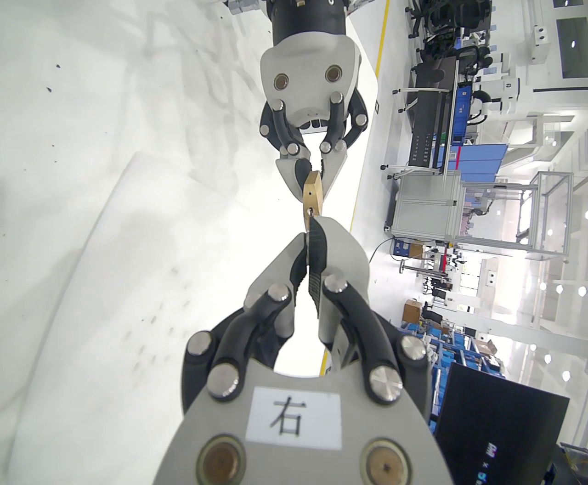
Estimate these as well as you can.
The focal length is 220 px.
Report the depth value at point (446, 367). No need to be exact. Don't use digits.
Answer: three hundred thirty-three centimetres
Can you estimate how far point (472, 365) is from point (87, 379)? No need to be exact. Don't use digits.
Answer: five hundred forty-seven centimetres
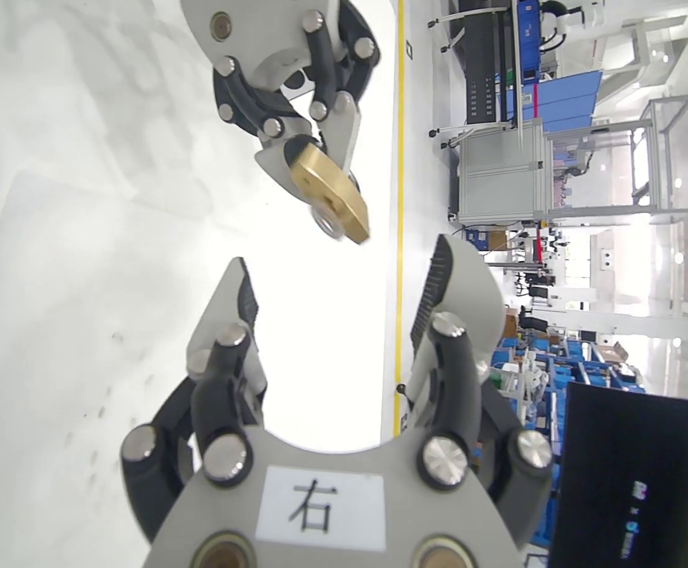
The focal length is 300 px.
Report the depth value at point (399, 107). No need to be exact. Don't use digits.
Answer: one hundred ninety-six centimetres
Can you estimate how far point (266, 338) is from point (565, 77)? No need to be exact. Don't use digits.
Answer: six hundred ninety centimetres
